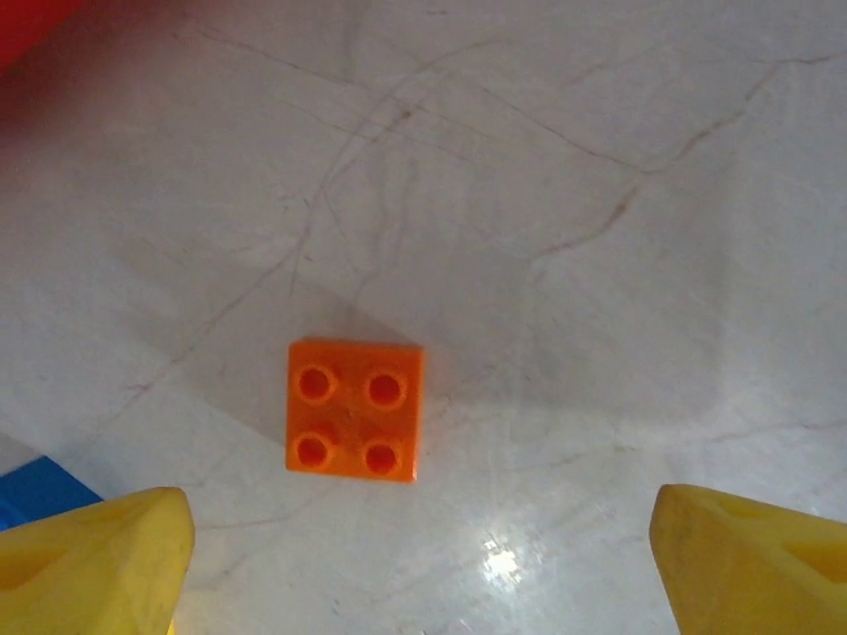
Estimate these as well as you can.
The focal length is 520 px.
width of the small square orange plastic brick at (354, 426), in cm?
3cm
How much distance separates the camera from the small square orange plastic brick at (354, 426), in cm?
12cm
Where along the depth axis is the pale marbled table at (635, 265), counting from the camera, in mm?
121mm
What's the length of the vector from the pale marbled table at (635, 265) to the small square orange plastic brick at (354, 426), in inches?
3in
